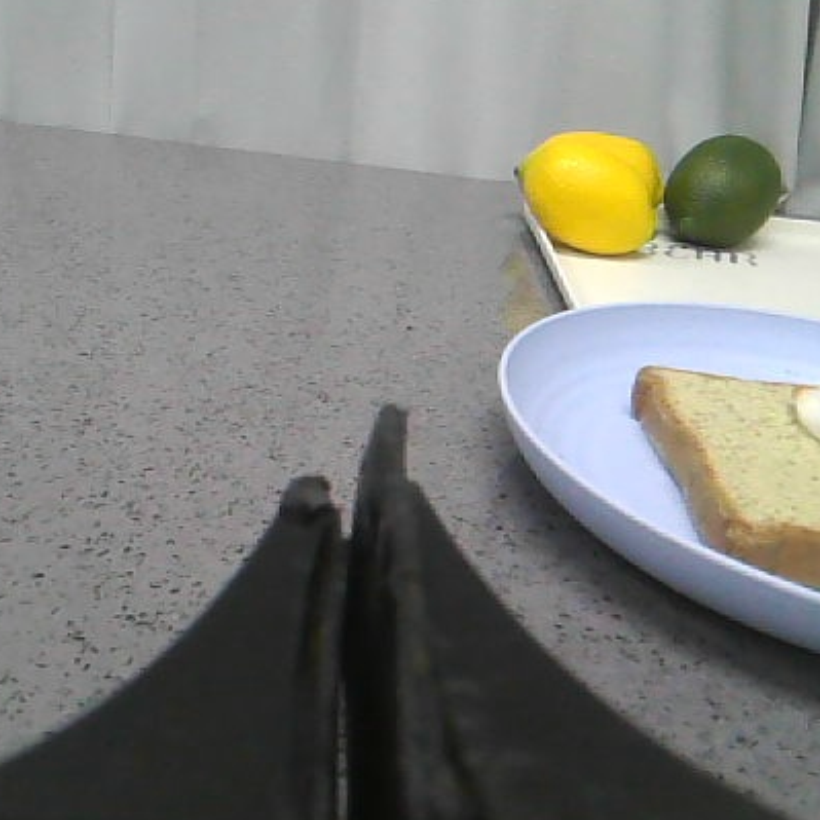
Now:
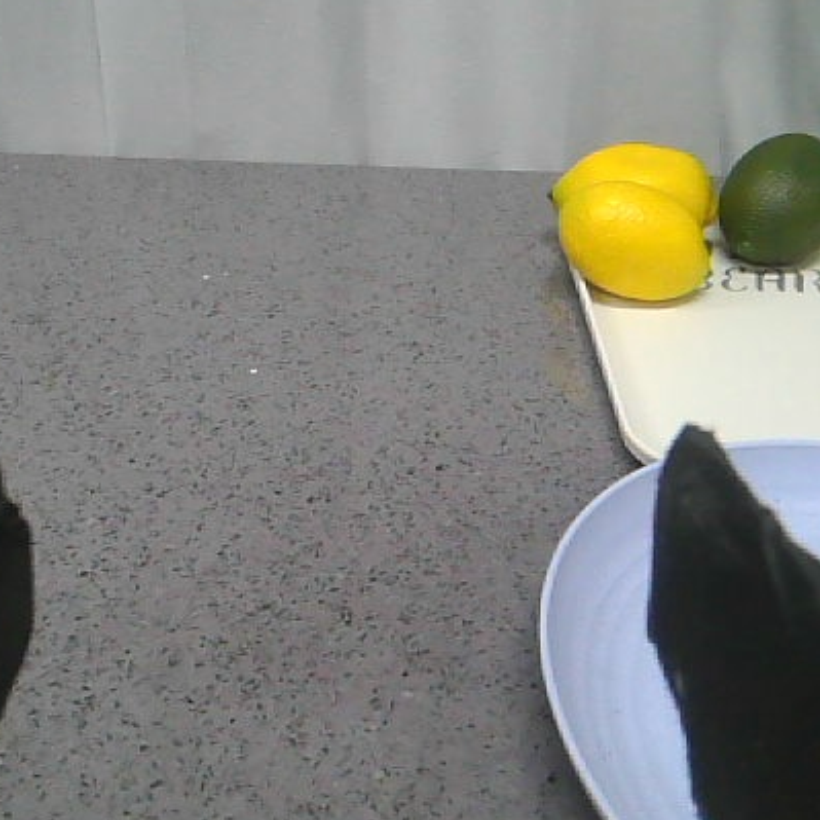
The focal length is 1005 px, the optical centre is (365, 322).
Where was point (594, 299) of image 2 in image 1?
[553, 245]
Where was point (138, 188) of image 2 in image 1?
[136, 155]
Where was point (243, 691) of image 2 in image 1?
[228, 429]
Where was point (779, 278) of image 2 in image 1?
[716, 255]
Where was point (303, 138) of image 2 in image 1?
[291, 132]
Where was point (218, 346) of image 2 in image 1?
[209, 246]
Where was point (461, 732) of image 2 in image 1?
[423, 465]
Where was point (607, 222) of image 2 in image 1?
[567, 171]
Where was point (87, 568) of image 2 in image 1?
[86, 353]
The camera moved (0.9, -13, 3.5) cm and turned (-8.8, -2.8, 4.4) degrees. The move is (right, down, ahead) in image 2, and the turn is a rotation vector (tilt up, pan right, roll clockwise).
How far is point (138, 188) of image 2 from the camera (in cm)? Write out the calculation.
In image 1: (136, 155)
Lens distortion: small
Without the rotation = (136, 155) rotated by (8.8, 2.8, -4.4) degrees = (161, 11)
Parallax in y = 11 − 188 = -177 px
Pixels from centre = 11 − 322 = -311 px
Depth = (focal length × move down − pixels from centre × move ahead) ÷ parallax = (1005 × (-13) − (-311) × 3.5) ÷ (-177) = (-13065 − (-1088.5)) ÷ (-177) = -11976.5 ÷ (-177) = 67.7 cm
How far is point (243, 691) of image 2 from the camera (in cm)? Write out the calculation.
In image 1: (228, 429)
Lens distortion: small
Without the rotation = (228, 429) rotated by (8.8, 2.8, -4.4) degrees = (281, 282)
Parallax in y = 282 − 691 = -409 px
Pixels from centre = 282 − 322 = -40 px
Depth = (focal length × move down − pixels from centre × move ahead) ÷ parallax = (1005 × (-13) − (-40) × 3.5) ÷ (-409) = (-13065 − (-140)) ÷ (-409) = -12925 ÷ (-409) = 31.6 cm
